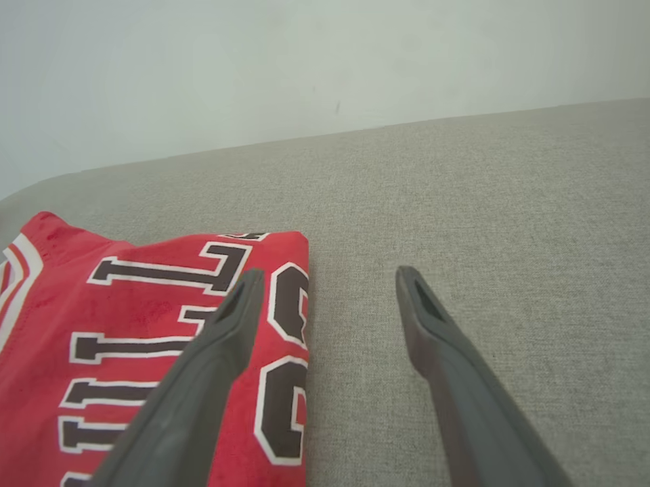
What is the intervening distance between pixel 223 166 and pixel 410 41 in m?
0.339

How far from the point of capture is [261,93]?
1.911 ft

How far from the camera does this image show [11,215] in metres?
0.408

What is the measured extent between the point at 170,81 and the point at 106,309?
576 mm

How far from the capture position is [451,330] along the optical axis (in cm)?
8.1

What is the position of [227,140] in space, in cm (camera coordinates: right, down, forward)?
(-17.9, -19.1, 63.8)

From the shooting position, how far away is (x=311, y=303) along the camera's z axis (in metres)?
0.188

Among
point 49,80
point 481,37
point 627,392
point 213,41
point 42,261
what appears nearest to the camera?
point 627,392

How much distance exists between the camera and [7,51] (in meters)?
0.621

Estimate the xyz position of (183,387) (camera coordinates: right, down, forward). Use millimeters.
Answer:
(-29, 30, 67)

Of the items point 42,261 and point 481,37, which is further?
point 481,37

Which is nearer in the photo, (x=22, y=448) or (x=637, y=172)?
(x=22, y=448)

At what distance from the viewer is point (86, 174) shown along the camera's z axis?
0.492 metres

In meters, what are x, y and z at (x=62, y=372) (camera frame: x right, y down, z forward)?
(-0.107, 0.053, 0.134)

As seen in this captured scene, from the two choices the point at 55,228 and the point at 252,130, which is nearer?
the point at 55,228

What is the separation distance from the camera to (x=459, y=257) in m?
0.190

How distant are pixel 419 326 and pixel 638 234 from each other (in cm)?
18.0

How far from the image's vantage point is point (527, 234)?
193 millimetres

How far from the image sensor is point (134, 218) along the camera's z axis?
0.316m

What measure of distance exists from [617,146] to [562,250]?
0.506 feet

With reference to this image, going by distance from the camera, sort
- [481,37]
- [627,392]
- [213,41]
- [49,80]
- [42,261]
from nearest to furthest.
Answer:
[627,392] → [42,261] → [481,37] → [213,41] → [49,80]

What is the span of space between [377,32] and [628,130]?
1.182 feet

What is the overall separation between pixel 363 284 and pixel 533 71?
0.497 m
